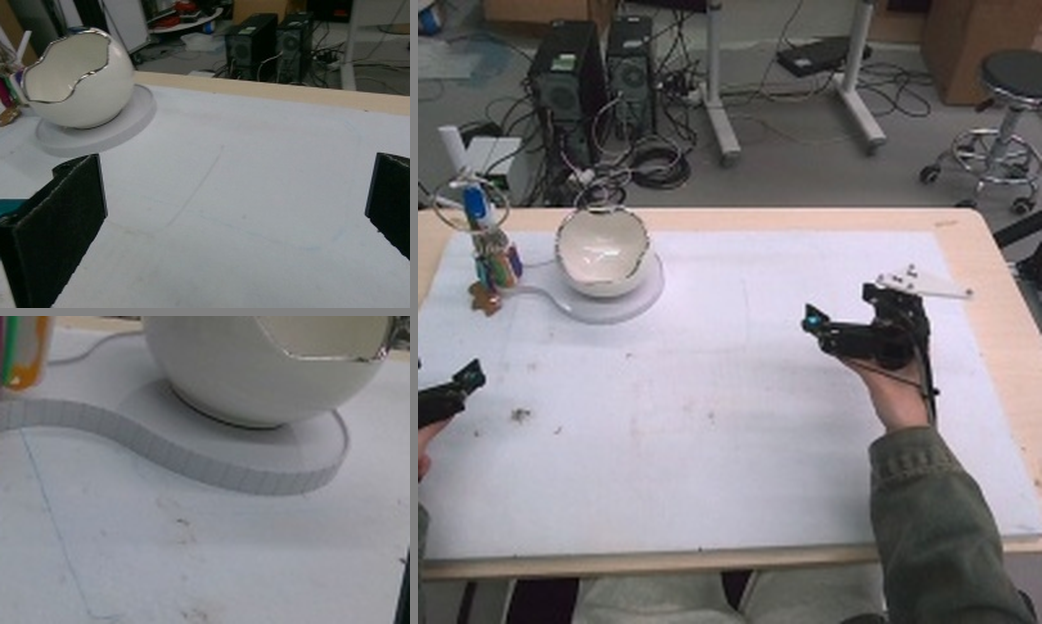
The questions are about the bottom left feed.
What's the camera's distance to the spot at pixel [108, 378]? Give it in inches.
12.2 in.

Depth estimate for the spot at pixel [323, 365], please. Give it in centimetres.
26.8 cm.

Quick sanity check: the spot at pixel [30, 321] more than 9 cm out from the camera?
Yep.

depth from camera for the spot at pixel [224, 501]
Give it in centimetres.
27.1 cm.

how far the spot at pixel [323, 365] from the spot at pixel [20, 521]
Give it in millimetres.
158 mm.

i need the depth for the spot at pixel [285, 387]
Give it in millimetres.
272 mm.

